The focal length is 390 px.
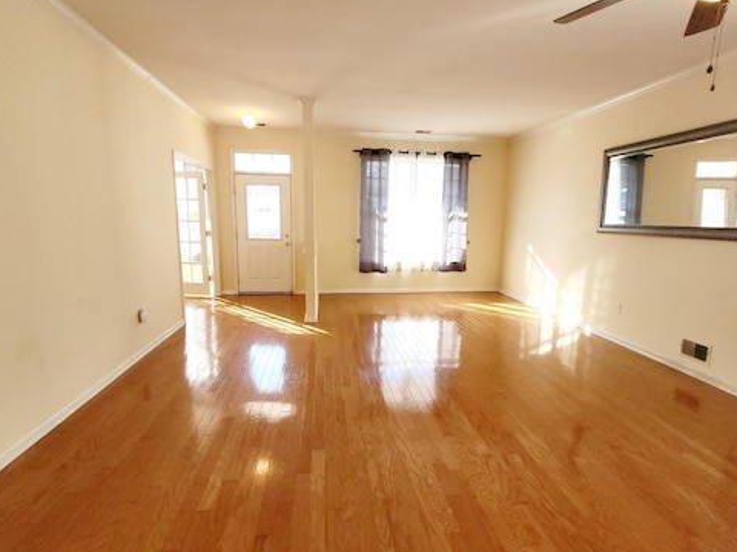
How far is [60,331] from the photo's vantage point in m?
2.41

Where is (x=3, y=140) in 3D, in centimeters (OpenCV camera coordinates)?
(-185, -69, 199)

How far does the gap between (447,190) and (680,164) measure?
3.31 m

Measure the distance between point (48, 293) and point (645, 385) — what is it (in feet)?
14.0

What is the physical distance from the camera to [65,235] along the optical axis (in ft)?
8.04

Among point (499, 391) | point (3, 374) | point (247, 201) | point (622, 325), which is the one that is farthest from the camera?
point (247, 201)

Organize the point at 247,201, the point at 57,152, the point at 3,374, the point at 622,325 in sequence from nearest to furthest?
the point at 3,374 < the point at 57,152 < the point at 622,325 < the point at 247,201

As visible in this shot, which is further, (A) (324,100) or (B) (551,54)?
(A) (324,100)

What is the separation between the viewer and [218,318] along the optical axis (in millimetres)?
4921

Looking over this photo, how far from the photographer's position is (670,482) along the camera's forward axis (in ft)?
6.38

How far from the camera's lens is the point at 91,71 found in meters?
2.76

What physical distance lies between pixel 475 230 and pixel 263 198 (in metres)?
3.57

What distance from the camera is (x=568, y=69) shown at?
332cm

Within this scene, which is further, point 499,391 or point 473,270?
point 473,270

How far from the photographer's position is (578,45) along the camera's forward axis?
2.83 m

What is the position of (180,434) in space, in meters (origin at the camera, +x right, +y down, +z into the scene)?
(-1.11, 0.94, 2.31)

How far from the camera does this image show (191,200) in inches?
220

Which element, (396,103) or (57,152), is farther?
(396,103)

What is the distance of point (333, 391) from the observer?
9.46ft

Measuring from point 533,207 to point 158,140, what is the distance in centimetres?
499

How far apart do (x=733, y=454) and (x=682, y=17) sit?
2657 millimetres

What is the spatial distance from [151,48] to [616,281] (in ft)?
15.9

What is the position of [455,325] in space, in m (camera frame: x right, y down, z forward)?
(1.06, 0.61, 4.69)
